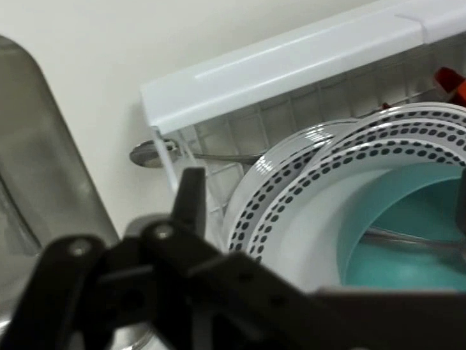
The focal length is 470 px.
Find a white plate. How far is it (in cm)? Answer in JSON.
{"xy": [279, 166], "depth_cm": 45.4}
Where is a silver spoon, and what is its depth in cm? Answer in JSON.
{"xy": [143, 156], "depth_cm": 44.8}
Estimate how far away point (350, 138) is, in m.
0.434
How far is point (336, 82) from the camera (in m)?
0.513
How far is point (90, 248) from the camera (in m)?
0.106
